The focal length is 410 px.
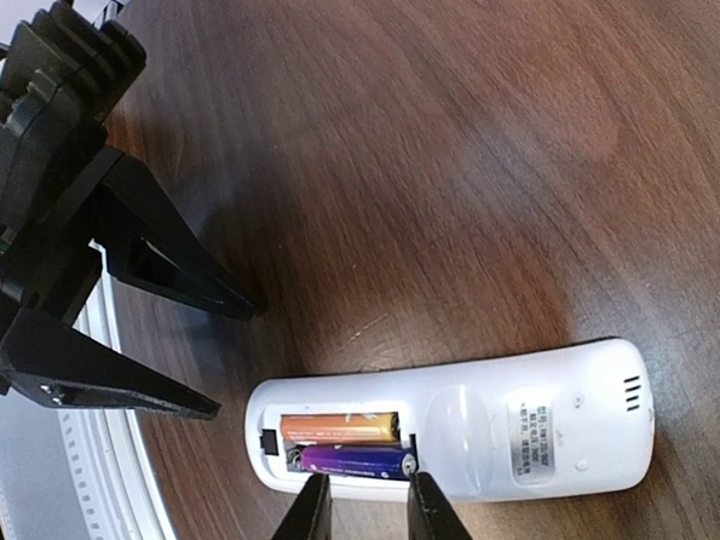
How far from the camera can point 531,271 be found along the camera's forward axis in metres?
0.125

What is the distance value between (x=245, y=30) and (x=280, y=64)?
2.11 inches

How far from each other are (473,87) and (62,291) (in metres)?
0.182

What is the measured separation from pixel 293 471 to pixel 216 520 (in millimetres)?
83

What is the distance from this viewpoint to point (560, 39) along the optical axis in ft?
0.423

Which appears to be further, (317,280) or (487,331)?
(317,280)

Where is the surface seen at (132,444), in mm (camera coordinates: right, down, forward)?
(-140, 107, 210)

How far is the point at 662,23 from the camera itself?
109 mm

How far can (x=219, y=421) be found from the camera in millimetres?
178

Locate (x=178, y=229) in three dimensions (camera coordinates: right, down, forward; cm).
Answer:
(-6.8, -1.5, 14.3)

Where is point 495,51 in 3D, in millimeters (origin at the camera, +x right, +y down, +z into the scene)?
(54, -87, 141)

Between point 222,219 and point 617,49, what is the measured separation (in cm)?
19.2

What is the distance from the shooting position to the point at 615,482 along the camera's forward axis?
3.50 inches

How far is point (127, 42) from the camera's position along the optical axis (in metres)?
0.063

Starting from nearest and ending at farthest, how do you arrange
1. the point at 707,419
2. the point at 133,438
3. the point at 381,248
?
the point at 707,419, the point at 381,248, the point at 133,438

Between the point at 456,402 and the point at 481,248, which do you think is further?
the point at 481,248

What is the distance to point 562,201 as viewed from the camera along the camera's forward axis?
123 mm

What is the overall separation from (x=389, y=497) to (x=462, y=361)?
5.1 cm

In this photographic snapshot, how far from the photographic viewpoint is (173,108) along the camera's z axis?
0.238 metres

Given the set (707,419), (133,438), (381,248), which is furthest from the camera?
(133,438)

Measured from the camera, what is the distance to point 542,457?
0.312 ft

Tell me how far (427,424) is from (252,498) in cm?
10.4

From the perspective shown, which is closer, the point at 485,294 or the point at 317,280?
the point at 485,294
